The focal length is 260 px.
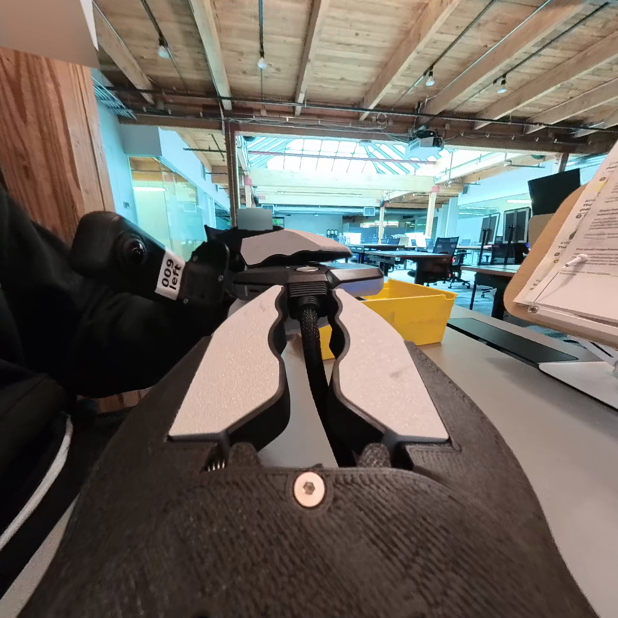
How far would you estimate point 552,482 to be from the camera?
221 mm

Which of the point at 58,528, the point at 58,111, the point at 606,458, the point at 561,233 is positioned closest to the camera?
the point at 58,528

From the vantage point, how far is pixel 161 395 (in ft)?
0.239

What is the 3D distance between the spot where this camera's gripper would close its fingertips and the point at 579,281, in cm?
40.8

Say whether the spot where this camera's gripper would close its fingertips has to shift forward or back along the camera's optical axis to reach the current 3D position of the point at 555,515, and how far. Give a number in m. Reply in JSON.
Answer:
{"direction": "forward", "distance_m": 0.049}

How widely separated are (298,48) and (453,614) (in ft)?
16.291

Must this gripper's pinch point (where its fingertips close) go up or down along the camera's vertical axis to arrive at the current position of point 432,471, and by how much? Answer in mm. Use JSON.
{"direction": "down", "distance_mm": 43}

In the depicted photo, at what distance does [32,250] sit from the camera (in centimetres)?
29.2

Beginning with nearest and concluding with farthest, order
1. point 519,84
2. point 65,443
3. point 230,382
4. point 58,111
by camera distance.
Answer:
1. point 230,382
2. point 65,443
3. point 58,111
4. point 519,84

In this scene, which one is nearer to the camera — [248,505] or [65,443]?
[248,505]

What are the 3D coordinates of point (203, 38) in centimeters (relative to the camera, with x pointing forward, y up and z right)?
(295.4, 308.5, -120.1)

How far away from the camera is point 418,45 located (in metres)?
3.044

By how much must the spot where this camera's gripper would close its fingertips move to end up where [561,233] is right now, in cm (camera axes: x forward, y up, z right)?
(24.9, 10.6, 38.2)

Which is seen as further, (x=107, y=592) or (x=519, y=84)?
(x=519, y=84)

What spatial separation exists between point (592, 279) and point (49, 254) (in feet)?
2.205

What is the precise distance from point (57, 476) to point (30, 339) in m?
0.158

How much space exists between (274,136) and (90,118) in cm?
486.6

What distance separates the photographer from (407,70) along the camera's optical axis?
12.780ft

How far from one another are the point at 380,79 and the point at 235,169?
279.1 centimetres

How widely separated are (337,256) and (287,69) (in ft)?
16.914

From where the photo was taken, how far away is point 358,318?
0.105m

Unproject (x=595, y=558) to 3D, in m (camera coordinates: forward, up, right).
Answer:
(0.167, -0.161, 0.184)

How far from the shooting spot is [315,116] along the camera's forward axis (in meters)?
4.885

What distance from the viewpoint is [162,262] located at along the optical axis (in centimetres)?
20.7

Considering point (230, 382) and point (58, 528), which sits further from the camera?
point (58, 528)

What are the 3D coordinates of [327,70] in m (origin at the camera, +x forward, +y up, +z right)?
(3.930, 3.622, 0.285)

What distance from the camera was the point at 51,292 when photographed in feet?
1.010
